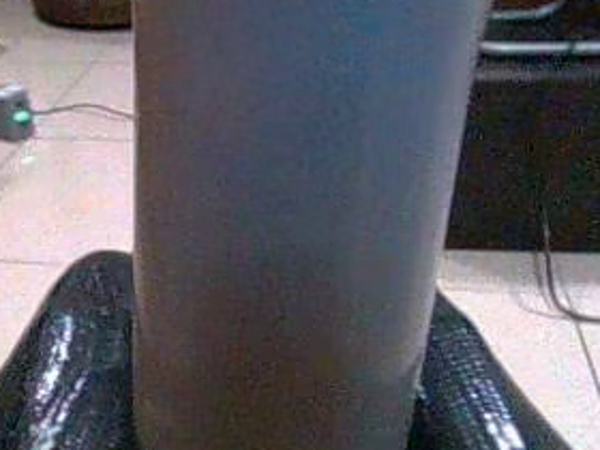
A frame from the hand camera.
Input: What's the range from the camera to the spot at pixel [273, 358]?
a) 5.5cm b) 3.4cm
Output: a
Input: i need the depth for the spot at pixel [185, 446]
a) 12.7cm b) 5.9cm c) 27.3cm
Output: b
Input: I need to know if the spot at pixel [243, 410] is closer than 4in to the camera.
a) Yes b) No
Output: a
